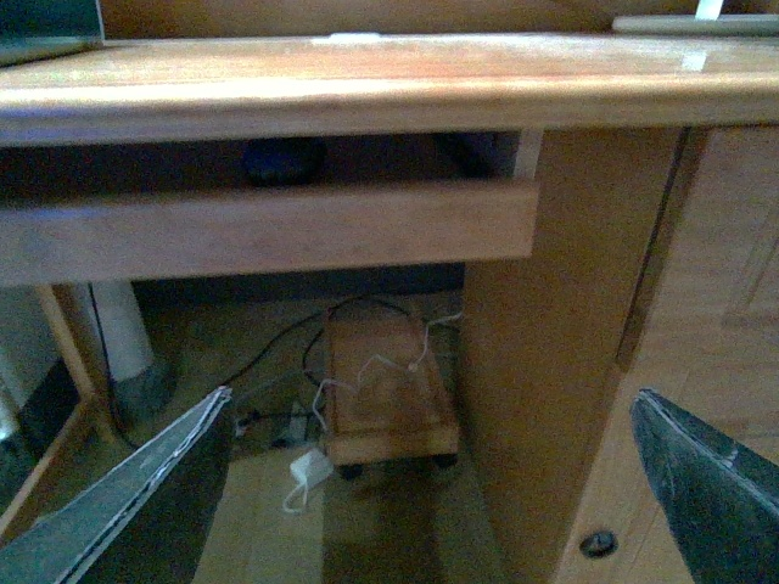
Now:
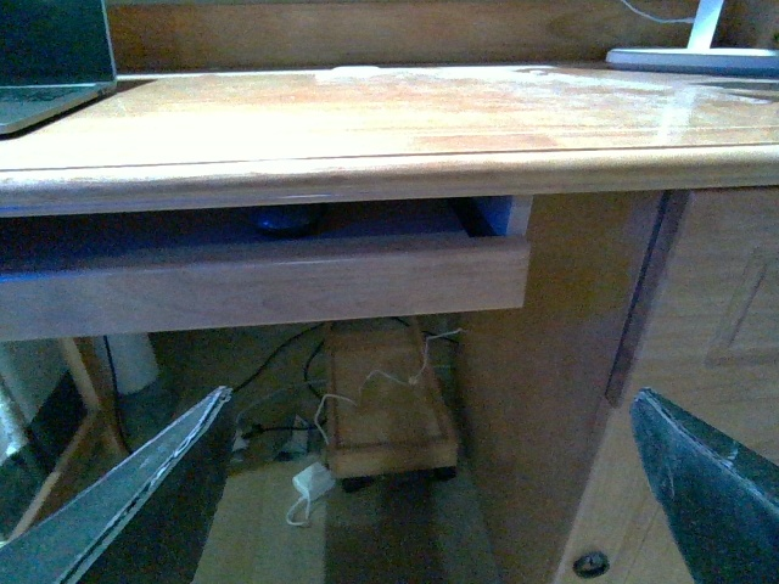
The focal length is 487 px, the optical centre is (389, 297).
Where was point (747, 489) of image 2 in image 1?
on the gripper
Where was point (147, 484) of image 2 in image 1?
on the gripper
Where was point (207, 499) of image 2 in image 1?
on the gripper
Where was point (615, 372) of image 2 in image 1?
[626, 335]
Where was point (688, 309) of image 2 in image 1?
[705, 263]
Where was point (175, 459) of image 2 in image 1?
on the gripper
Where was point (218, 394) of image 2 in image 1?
on the gripper
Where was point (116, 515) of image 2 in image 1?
on the gripper
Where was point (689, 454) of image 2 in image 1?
on the gripper
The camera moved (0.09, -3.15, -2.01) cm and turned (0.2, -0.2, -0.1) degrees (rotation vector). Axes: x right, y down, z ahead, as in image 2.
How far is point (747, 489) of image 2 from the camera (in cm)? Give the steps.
Same point in image 1: it moves with the camera, so can't triangulate
Depth by eye ≈ 7.2 cm
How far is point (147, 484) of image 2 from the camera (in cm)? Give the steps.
Same point in image 1: it moves with the camera, so can't triangulate
Depth by eye ≈ 7.0 cm
